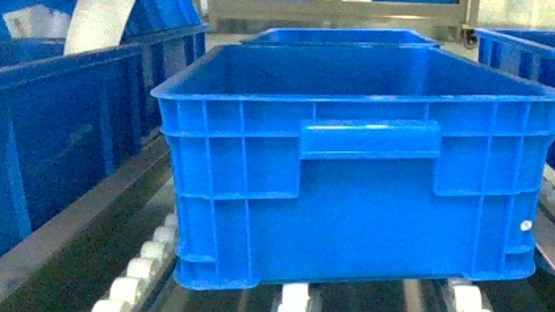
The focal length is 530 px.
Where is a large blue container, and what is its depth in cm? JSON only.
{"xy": [337, 161], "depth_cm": 39.8}
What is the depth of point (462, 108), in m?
0.390
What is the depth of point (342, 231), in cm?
42.7
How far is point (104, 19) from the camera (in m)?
0.691
